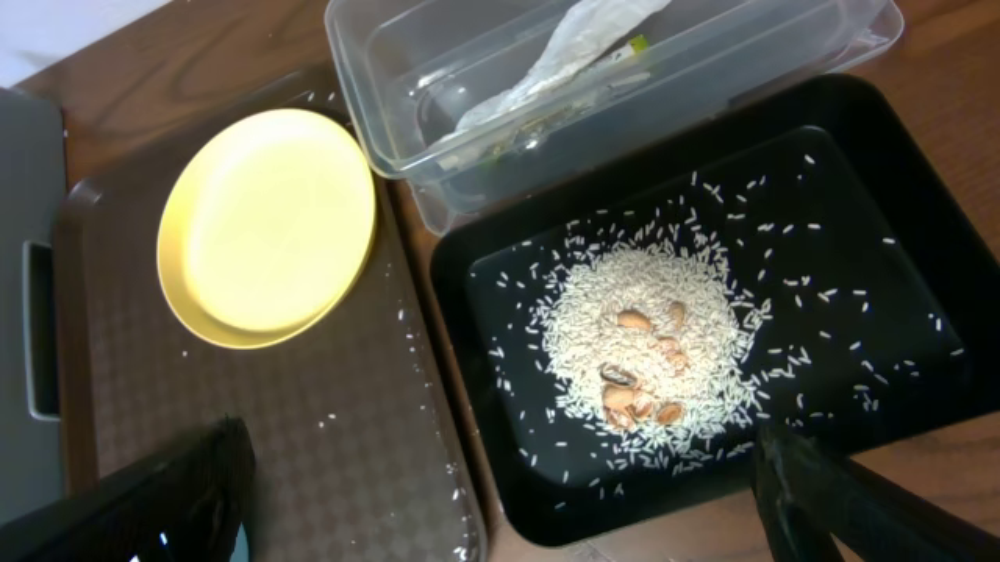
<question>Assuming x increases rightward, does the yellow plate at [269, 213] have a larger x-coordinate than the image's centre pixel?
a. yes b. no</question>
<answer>b</answer>
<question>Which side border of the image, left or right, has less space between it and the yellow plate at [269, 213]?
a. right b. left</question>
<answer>b</answer>
